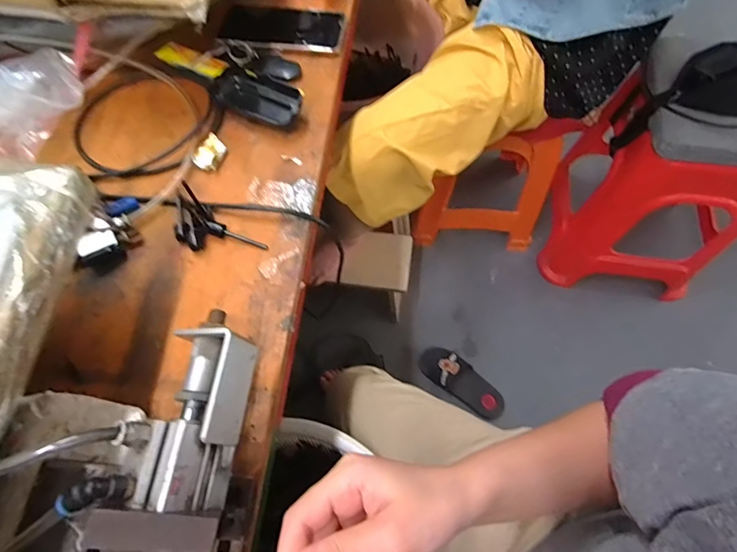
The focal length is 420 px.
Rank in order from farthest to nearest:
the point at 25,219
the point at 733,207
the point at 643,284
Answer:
the point at 643,284, the point at 733,207, the point at 25,219

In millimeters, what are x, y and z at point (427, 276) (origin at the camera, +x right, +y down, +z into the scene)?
(168, 1, 1202)

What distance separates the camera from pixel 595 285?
1192 mm

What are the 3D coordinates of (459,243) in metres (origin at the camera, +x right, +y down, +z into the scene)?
(0.259, -0.093, 1.203)

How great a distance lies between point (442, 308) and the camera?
3.734 ft

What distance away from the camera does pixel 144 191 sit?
1.509 ft

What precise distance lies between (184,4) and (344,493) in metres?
0.45

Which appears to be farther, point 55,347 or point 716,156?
point 716,156

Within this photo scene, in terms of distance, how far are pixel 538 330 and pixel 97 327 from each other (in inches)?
43.32

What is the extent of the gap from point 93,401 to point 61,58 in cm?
42.3

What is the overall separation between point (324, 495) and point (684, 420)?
0.689 ft

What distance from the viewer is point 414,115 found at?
60.0 centimetres

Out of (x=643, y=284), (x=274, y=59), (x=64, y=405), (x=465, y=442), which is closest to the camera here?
(x=64, y=405)

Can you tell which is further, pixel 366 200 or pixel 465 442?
pixel 366 200

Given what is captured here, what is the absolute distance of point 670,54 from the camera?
829 millimetres

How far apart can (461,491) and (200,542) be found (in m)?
0.16

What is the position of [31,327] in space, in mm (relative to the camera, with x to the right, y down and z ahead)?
(-211, 32, 265)

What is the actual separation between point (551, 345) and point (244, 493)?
1071mm

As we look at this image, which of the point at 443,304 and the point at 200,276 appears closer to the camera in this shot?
the point at 200,276

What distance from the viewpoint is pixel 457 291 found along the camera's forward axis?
46.10 inches

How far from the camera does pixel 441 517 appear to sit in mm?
241

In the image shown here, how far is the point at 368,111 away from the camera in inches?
23.52

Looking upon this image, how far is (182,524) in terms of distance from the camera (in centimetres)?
25.2
